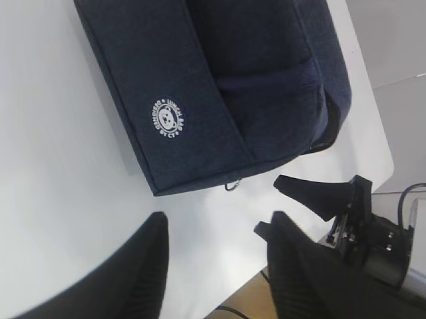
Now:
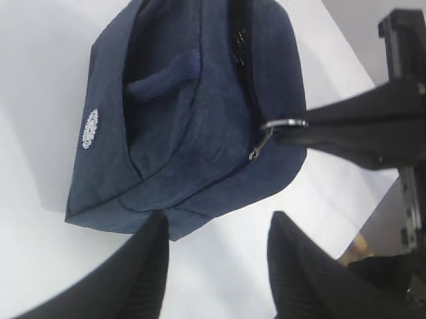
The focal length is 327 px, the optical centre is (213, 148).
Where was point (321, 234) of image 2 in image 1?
hidden
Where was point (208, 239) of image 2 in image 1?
[186, 205]
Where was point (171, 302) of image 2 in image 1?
hidden
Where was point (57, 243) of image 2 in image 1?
[39, 172]
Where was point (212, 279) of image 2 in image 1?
[182, 244]
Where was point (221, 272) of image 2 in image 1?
[192, 239]
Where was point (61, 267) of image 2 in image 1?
[38, 197]
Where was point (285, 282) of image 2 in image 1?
on the gripper
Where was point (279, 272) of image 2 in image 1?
on the gripper
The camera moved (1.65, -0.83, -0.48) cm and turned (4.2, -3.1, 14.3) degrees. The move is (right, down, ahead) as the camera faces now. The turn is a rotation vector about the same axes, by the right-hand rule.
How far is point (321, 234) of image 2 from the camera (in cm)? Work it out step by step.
Same point in image 1: hidden, so can't triangulate
Depth ≈ 49.4 cm
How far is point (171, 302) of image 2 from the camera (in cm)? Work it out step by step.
Same point in image 1: hidden, so can't triangulate
Depth ≈ 33.6 cm
